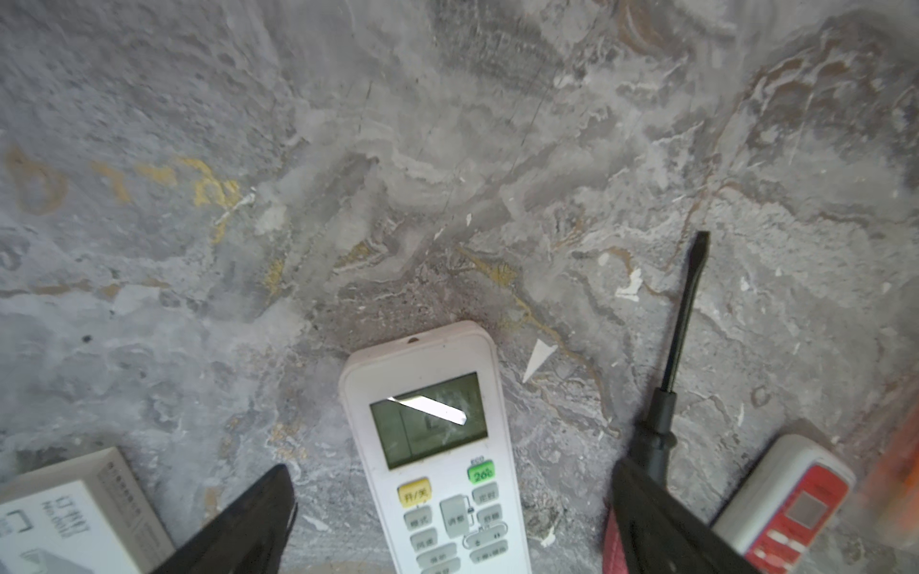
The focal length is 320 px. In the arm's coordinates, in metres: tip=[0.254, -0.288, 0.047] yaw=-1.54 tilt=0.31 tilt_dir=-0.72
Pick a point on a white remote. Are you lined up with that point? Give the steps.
White remote: pixel (432, 447)
Going straight down, the gripper lands at: (433, 431)
Error right in the image ≈ 0.000 m
Error up in the image ≈ -0.007 m
Image right, in the arm's axes = (cos(yaw), sin(yaw)) = (cos(-1.54), sin(-1.54)) = (0.031, -1.000)
Image up, in the arm's axes = (-sin(yaw), cos(yaw)) = (1.000, 0.031)
Move = error right * image right + error up * image up = 0.000 * (0.031, -1.000) + (-0.007) * (1.000, 0.031) = (-0.007, 0.000) m
New position = tip + move = (0.254, -0.288) + (-0.007, 0.000) = (0.247, -0.288) m
Length of the move = sqrt((-0.007)^2 + 0.000^2) = 0.007 m
Lined up (within 0.02 m)? 0.007 < 0.02, so yes
